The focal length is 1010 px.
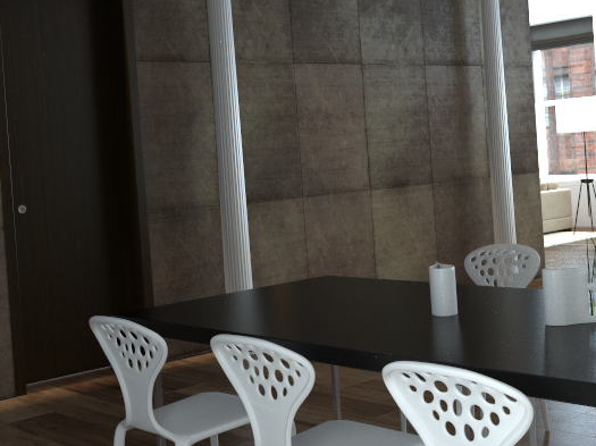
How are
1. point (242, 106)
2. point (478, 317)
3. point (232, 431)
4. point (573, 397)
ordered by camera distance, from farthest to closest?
point (242, 106) → point (232, 431) → point (478, 317) → point (573, 397)

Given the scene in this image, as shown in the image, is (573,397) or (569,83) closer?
(573,397)

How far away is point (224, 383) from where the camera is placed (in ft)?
19.8

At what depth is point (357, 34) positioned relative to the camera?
7908 millimetres

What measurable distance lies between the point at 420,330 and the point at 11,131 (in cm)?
383

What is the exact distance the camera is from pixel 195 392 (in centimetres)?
585

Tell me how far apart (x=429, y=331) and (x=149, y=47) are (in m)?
4.00

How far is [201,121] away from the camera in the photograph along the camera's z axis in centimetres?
693

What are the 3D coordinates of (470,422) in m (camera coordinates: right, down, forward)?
(0.40, 0.46, 2.33)

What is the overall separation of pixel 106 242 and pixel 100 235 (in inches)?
2.5

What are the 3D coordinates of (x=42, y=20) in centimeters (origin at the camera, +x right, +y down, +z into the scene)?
(-163, -129, 639)

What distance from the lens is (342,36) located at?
7.80 meters

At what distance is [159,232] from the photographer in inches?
264

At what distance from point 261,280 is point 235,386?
14.2ft

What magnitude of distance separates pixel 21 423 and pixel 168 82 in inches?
97.5

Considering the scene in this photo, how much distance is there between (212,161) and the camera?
275 inches

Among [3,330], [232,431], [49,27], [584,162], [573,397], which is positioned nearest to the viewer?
[573,397]

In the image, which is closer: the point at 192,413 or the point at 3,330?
the point at 192,413

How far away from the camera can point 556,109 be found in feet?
42.8

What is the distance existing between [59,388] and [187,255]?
4.06 feet

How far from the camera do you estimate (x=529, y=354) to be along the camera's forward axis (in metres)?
2.78

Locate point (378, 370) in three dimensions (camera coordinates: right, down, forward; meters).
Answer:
(0.24, 0.43, 2.96)

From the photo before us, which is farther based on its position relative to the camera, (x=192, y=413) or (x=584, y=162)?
(x=584, y=162)
